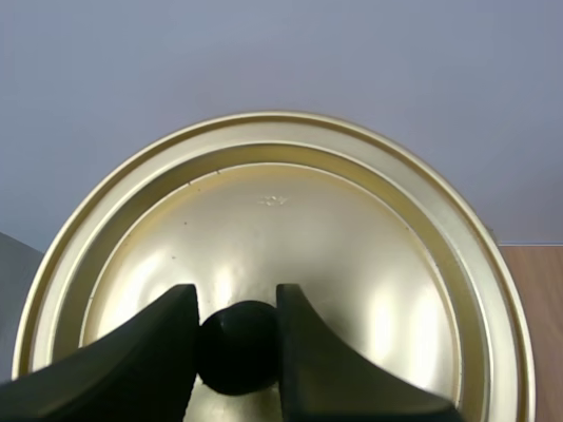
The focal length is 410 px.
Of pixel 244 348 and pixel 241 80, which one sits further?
pixel 241 80

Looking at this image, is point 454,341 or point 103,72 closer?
point 454,341

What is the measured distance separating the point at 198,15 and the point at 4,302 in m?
1.541

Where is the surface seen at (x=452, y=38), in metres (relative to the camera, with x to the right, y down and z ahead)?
(0.079, -0.079, 0.184)

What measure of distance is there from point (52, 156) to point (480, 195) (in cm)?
32.6

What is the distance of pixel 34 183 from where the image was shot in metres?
0.348

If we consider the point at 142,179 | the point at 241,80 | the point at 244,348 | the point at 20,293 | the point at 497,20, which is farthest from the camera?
the point at 20,293

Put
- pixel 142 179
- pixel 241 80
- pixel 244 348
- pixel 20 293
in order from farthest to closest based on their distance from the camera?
1. pixel 20 293
2. pixel 241 80
3. pixel 142 179
4. pixel 244 348

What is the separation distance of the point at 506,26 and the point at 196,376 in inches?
7.46

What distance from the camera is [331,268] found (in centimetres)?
14.3

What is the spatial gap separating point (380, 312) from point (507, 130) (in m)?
0.166

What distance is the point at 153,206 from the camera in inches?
6.12

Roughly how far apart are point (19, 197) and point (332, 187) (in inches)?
13.66

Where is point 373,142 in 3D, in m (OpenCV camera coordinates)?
(0.032, -0.024, 0.142)

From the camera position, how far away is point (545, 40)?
0.595ft

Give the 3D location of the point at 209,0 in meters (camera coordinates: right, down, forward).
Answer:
(-0.032, -0.092, 0.175)

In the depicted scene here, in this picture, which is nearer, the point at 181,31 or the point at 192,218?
the point at 192,218

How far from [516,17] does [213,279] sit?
0.166 meters

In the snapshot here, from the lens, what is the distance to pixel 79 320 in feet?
0.474

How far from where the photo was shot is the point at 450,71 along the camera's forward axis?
0.661 feet

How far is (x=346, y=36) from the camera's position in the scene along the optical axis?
188 mm

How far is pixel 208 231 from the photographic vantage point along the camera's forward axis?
152 mm

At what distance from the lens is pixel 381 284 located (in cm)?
13.9
